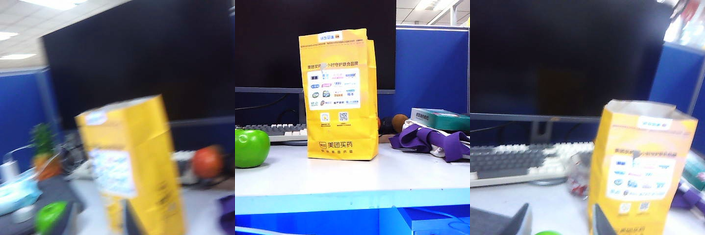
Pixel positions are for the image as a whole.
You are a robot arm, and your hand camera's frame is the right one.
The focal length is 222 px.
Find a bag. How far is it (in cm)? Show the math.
Pixel: (640, 171)
Edge pixels: (591, 159), (678, 182)
Span in the image = √((678 − 591)² + (182 − 159)²) = 90 px
Real span ≈ 16.9 cm
Distance from the camera = focal length × real span ÷ span in the image = 222 × 16.9 ÷ 90 = 41.7 cm
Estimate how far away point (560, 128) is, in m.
0.722
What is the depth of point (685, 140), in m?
0.391
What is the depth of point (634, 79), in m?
0.662
